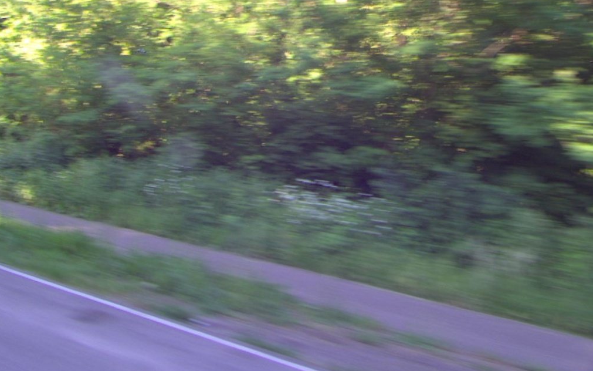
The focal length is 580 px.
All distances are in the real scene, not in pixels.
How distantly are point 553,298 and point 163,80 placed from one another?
842 centimetres

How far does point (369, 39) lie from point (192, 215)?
179 inches

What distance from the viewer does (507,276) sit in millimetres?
8435

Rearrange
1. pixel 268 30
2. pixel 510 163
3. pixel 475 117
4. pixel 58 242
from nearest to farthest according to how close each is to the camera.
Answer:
pixel 58 242
pixel 475 117
pixel 510 163
pixel 268 30

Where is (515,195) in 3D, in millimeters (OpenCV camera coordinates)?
(3805, 161, 10441)

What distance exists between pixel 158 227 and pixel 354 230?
3629mm

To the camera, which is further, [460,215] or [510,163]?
[510,163]

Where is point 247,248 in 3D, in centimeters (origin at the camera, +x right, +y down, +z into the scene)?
(-83, 100, 963)

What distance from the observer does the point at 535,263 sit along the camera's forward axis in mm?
8491

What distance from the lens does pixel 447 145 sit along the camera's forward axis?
11.8 metres

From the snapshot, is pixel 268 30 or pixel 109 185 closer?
pixel 109 185

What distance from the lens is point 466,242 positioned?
8.53 meters

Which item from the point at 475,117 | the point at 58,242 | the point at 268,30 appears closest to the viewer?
the point at 58,242

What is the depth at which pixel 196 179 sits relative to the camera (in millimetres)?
11399

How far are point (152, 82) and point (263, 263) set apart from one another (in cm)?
525

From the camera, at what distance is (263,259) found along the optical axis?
9.49 metres

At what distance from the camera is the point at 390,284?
8.55 m

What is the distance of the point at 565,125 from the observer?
869 cm

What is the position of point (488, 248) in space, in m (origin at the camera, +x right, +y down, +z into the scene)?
(2.83, 0.89, 8.85)

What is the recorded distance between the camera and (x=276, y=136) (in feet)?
41.6

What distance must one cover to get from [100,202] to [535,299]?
25.3 ft

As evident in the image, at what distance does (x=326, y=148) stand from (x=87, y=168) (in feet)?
17.8

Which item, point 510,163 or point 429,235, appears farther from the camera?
point 510,163
